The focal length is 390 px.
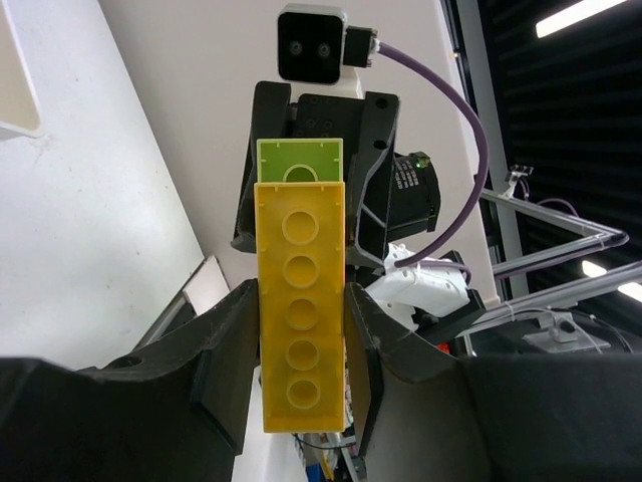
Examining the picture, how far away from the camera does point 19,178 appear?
1.115ft

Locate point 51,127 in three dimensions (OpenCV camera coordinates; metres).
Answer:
(-0.282, -0.124, 0.403)

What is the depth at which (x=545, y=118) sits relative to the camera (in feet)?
9.107

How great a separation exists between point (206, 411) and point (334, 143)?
9.9 centimetres

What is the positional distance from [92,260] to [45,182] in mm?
87

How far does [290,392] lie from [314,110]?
0.165 metres

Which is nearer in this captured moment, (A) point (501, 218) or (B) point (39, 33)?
(B) point (39, 33)

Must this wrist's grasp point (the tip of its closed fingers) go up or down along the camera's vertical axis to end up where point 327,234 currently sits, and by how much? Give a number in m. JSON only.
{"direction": "up", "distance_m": 0.020}

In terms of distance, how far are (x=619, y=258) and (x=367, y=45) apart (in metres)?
2.833

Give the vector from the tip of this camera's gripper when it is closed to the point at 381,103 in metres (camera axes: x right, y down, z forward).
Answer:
(0.040, -0.100, 0.081)

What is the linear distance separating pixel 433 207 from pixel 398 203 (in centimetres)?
3.3

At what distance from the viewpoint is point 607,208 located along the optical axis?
2.475 meters

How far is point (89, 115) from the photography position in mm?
481

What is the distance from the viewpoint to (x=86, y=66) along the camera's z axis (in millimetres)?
512

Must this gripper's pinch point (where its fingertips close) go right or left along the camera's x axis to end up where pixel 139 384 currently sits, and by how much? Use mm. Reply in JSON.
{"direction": "left", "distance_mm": 18}

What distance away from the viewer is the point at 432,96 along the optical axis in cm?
69.9

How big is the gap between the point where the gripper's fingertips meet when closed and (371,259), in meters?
0.068

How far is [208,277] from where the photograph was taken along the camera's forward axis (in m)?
0.709

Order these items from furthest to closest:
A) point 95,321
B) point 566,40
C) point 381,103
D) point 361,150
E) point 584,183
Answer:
point 584,183 > point 566,40 > point 95,321 > point 381,103 > point 361,150

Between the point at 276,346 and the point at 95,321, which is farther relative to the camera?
the point at 95,321

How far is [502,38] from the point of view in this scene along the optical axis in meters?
2.950

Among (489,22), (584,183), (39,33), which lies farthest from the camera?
(489,22)

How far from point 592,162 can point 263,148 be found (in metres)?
2.972

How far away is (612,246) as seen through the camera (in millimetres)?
910

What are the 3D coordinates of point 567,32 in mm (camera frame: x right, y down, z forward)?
(1489, -1304, 2368)

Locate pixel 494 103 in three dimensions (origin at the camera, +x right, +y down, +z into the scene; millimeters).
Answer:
(1363, -1138, 3108)
